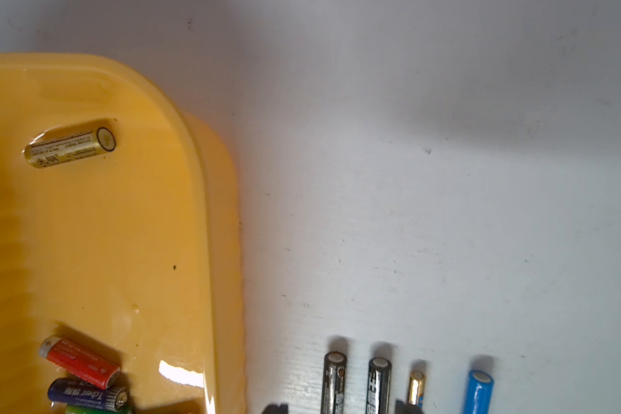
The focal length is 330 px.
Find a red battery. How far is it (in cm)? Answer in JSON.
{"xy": [62, 352], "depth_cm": 20.7}
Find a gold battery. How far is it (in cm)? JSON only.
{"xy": [69, 143], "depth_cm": 18.6}
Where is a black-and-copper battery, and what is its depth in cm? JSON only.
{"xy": [335, 361], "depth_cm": 19.5}
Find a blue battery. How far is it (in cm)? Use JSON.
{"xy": [479, 379], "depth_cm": 19.0}
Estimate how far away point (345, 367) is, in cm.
19.6
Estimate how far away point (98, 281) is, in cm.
20.8
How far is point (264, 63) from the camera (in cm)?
18.3
